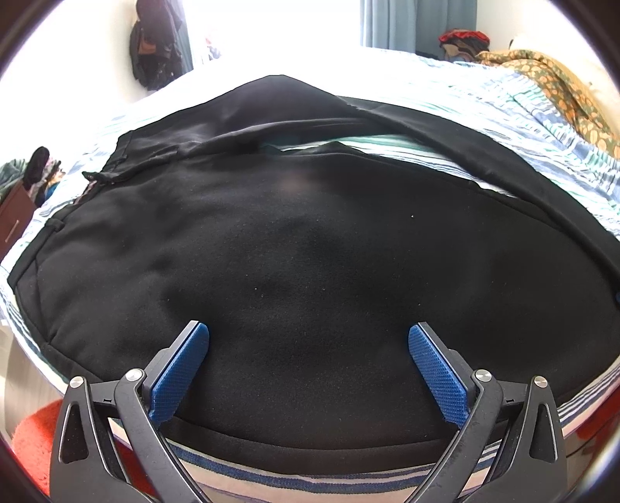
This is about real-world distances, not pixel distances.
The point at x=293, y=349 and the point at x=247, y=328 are 30 millimeters apart.
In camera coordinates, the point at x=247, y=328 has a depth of 135 millimeters.
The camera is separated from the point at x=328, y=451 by 92 millimeters.
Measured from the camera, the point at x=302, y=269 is 158 millimeters away.
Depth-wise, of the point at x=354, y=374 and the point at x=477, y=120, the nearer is the point at x=354, y=374.
